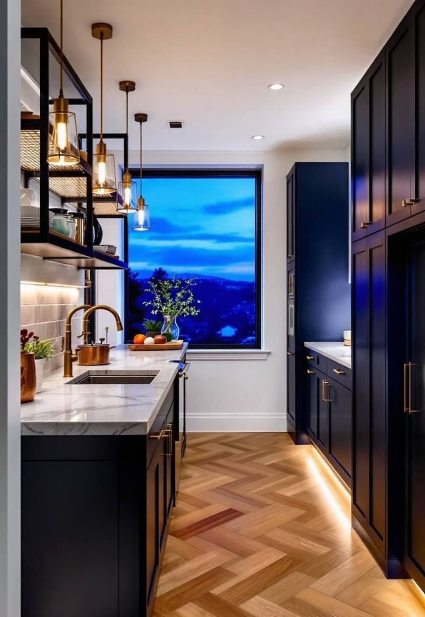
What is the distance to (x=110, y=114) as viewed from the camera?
4.10 meters

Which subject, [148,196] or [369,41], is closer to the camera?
[369,41]

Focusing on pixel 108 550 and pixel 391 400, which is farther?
pixel 391 400

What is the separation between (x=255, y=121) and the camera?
427 centimetres

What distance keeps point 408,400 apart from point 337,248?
2543mm

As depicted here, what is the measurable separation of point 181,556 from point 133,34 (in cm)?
272

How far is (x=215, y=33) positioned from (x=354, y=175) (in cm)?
107

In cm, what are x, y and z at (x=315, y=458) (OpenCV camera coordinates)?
(85, 124, 435)

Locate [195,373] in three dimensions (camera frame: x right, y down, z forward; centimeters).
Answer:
(-17, 64, 523)

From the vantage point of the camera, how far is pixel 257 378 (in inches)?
206

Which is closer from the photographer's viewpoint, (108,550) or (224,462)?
(108,550)

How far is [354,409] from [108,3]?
2.42 m

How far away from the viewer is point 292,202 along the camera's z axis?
15.6ft

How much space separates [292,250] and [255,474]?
2.02 meters

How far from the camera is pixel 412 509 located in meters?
2.25

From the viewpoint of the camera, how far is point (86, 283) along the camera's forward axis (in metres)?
3.99

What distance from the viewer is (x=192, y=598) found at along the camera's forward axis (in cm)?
226

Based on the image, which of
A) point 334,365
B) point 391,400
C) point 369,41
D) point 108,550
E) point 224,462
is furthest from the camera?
point 224,462

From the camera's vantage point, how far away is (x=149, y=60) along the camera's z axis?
10.2ft

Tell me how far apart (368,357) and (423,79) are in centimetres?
130

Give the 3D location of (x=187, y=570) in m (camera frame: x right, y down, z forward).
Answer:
(-0.12, 1.25, 2.52)

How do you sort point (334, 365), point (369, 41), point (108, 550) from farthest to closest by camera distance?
point (334, 365), point (369, 41), point (108, 550)

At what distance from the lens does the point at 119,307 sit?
17.2ft
